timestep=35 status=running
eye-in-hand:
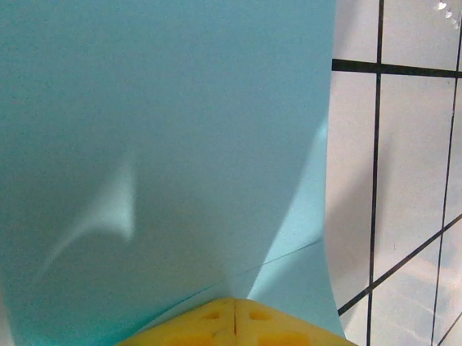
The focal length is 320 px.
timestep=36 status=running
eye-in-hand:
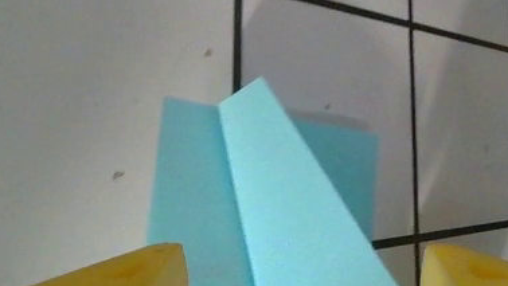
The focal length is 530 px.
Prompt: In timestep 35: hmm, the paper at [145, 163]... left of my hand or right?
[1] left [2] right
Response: 1

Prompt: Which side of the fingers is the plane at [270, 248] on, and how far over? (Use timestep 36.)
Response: 1.0 cm left

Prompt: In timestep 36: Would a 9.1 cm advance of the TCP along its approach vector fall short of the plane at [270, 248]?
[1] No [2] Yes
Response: 1

